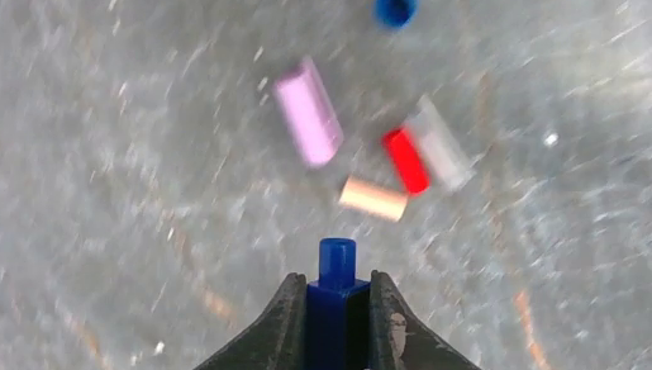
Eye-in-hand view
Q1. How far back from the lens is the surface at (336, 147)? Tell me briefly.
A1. Its depth is about 24.6 centimetres.

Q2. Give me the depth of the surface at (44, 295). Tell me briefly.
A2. Roughly 34.2 centimetres from the viewpoint.

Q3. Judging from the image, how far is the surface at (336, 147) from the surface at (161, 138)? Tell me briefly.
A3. About 9.4 centimetres apart.

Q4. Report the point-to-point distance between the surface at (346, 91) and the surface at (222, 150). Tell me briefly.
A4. approx 7.0 centimetres

